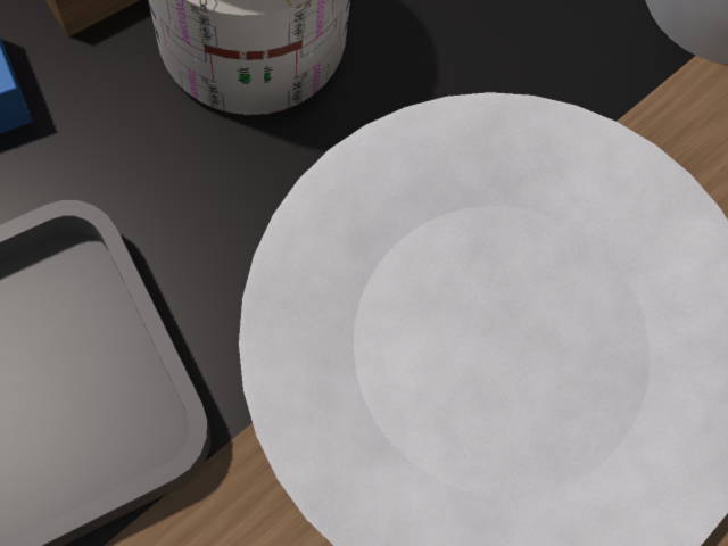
how far the plate at (505, 336) from point (684, 118)
In m, please. Answer in JSON.
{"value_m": 0.13}
distance point (355, 381) and point (275, 280)
In m, please. Answer in JSON.
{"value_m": 0.05}
Camera distance of point (672, 372) in m? Answer in JSON.
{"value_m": 0.47}
Estimate the camera's range to the plate at (505, 336). In m, please. Answer in JSON.
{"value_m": 0.47}
I want to know how far point (279, 230) is from point (463, 491). In m, please. Answer in JSON.
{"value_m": 0.12}
How far off is point (684, 118) from whoever took this picture in m? Answer in JSON.
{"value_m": 0.51}
Estimate the true distance between point (672, 372) and point (428, 511). In m, please. Answer in JSON.
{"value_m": 0.11}
Let me know the depth of point (463, 491). In m, please. Answer in JSON.
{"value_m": 0.46}
